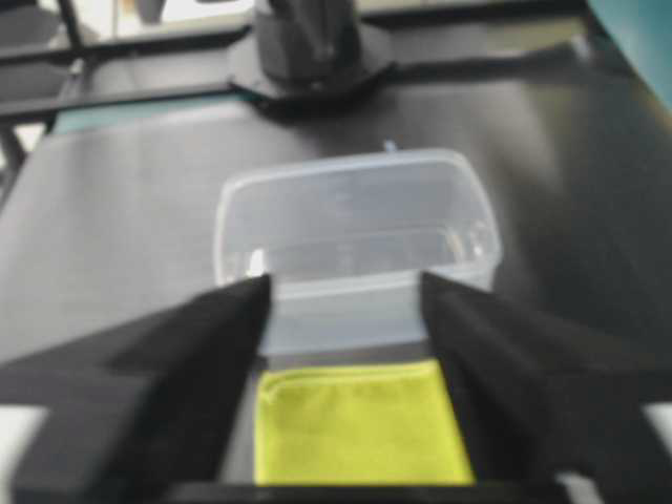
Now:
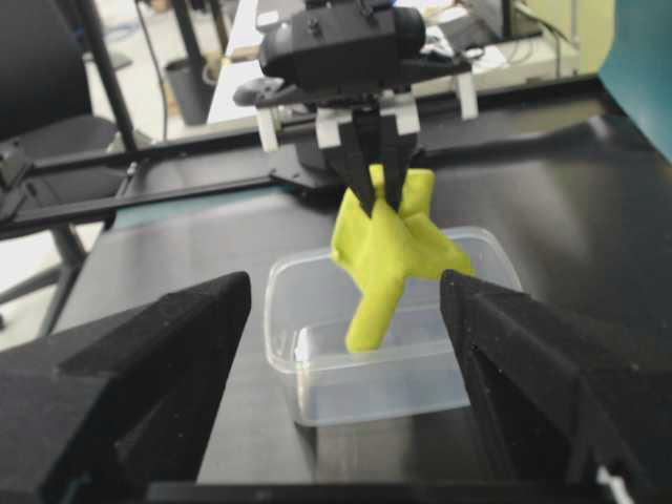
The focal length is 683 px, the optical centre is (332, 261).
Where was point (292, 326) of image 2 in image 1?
[246, 247]
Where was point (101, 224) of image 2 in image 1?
[42, 125]
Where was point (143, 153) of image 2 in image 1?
[90, 51]
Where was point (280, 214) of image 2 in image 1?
[238, 125]
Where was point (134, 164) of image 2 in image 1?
[80, 62]
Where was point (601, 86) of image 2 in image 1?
[584, 3]
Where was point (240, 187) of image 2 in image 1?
[196, 93]
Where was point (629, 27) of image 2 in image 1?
out of view
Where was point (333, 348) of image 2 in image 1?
[291, 273]
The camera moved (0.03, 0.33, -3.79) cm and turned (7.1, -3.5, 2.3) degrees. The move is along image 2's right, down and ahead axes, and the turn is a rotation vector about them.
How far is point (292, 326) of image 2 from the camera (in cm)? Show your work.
In image 1: (246, 247)
Lens distortion: small
Without the rotation = (246, 247) rotated by (-7.1, 3.5, -2.3) degrees = (289, 334)
Shift in y = 334 - 326 = 8 px, too small to triangulate
Estimated depth ≈ 56.7 cm
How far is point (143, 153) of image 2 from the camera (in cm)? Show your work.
In image 1: (90, 51)
Lens distortion: small
Without the rotation = (90, 51) rotated by (-7.1, 3.5, -2.3) degrees = (136, 152)
Shift in x = 136 - 143 = -7 px, too small to triangulate
Estimated depth ≈ 89.2 cm
